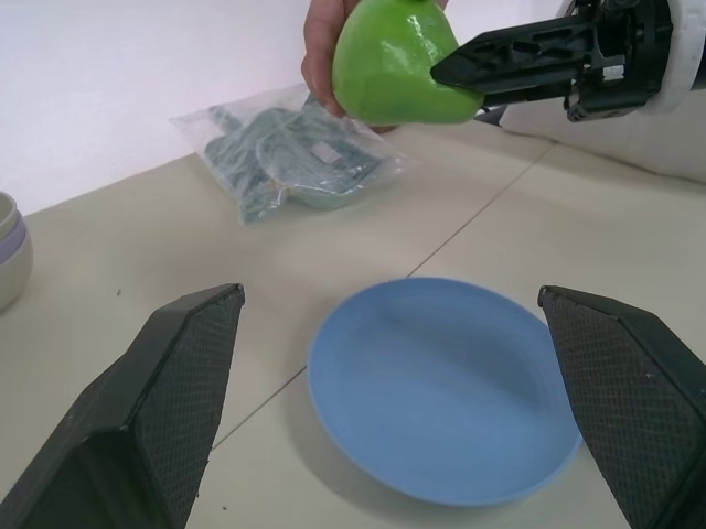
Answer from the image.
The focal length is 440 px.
Operator: What's the length of the vector from point (x=396, y=196) to point (x=514, y=339)?
[A] 123 millimeters
[B] 266 millimeters
Robot: [B]
Operator: What's the length of the vector from point (x=484, y=229) to point (x=255, y=407)?
[A] 616 millimeters
[B] 325 millimeters
Robot: [B]
Operator: What's the length of the vector from point (x=428, y=499) to point (x=574, y=86)?
[A] 431 millimeters
[B] 131 millimeters
[C] 237 millimeters
[D] 72 millimeters
Robot: [C]
Operator: Which one is closer up, point (x=574, y=86) or point (x=514, y=339)?
[A] point (x=574, y=86)
[B] point (x=514, y=339)
Robot: [A]
